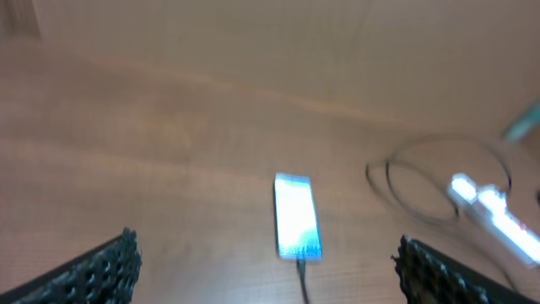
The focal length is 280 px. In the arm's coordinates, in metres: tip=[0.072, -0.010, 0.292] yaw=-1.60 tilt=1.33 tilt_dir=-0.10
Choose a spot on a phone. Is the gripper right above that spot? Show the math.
Phone: at (297, 226)
Spot straight below the gripper: below the image
Offset right in the image ≈ 0.132 m
Offset up in the image ≈ 0.224 m
Image right, in the arm's axes = (cos(yaw), sin(yaw)) = (cos(-1.60), sin(-1.60)) = (-0.029, -1.000)
Image up, in the arm's axes = (-sin(yaw), cos(yaw)) = (1.000, -0.029)
Move = offset right × image right + offset up × image up = 0.132 × (-0.029, -1.000) + 0.224 × (1.000, -0.029) = (0.220, -0.138) m
New position = tip + move = (0.072, -0.010) + (0.220, -0.138) = (0.292, -0.148) m
Length of the move = √(0.220² + (-0.138)²) = 0.260 m
Lined up (within 0.02 m)? 0.260 ≥ 0.02, so no
